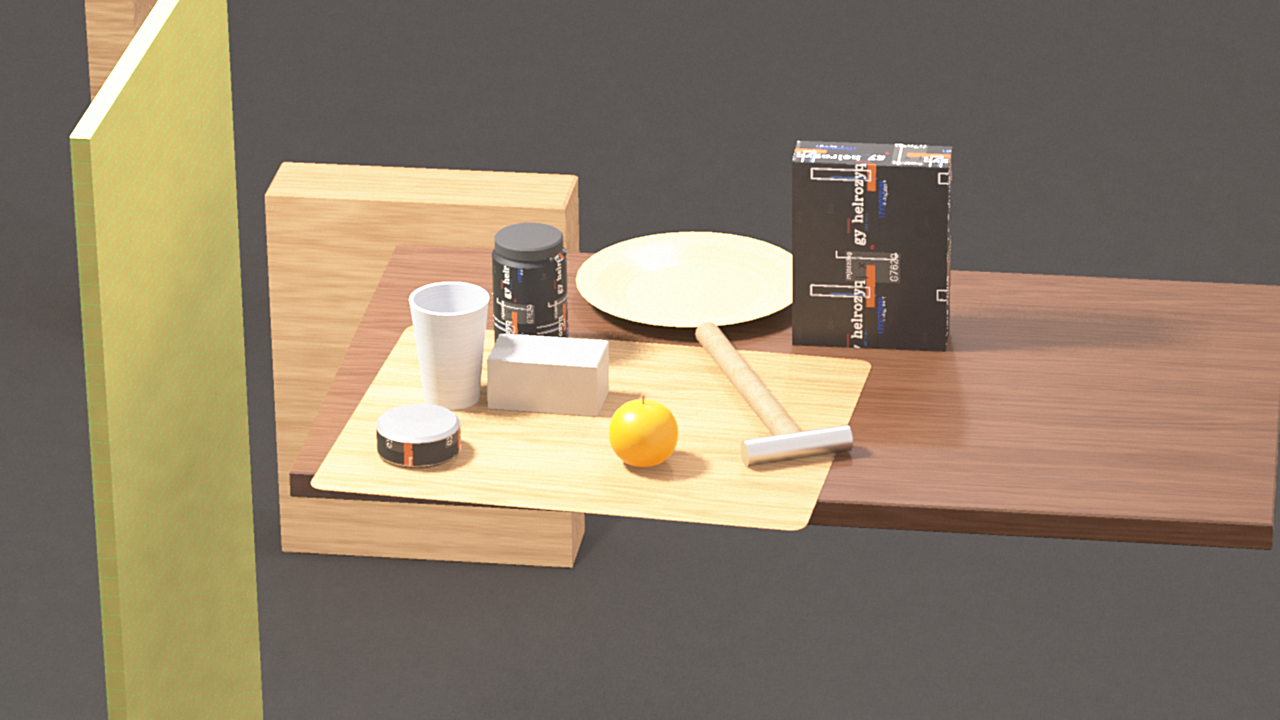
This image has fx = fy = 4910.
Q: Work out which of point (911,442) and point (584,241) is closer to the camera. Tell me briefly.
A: Point (911,442).
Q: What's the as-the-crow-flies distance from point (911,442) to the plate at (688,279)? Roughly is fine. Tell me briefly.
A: Approximately 0.5 m.
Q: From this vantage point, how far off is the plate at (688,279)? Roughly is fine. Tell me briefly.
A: The plate at (688,279) sits about 5.3 m away.
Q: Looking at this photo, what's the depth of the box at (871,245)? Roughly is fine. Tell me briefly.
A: Looks like 5.1 m.
